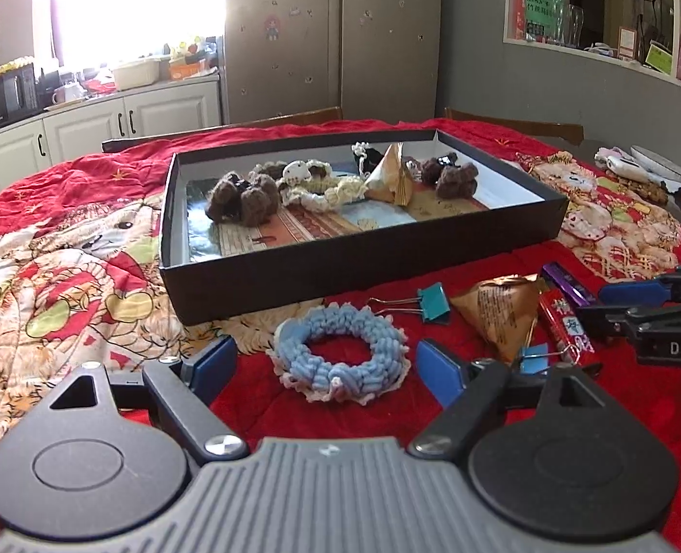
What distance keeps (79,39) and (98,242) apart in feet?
6.903

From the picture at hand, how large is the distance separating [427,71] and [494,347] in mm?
1548

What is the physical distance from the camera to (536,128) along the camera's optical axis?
81.2 centimetres

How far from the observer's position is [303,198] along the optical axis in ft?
0.960

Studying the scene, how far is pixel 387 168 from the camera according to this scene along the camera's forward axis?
306mm

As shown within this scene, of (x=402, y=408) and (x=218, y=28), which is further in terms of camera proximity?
(x=218, y=28)

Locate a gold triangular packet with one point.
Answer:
[499, 306]

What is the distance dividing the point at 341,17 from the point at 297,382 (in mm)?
1424

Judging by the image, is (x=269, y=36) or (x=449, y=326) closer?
(x=449, y=326)

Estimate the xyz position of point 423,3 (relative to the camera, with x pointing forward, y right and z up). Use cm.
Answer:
(117.9, 36.5, 115.5)

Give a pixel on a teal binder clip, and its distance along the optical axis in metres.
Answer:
(433,302), 0.212 metres

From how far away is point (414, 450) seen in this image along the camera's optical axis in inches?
2.41

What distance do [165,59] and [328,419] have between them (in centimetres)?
194.7

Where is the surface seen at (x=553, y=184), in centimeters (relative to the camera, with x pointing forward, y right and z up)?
(40.6, 28.4, 11.7)

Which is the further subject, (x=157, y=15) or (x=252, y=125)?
(x=157, y=15)

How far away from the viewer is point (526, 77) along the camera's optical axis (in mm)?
1047

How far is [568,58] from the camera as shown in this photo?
0.849 metres

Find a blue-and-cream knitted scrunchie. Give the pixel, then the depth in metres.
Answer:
(373, 332), 0.183 metres

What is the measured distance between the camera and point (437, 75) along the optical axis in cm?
147.6

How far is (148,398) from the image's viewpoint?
0.296 feet
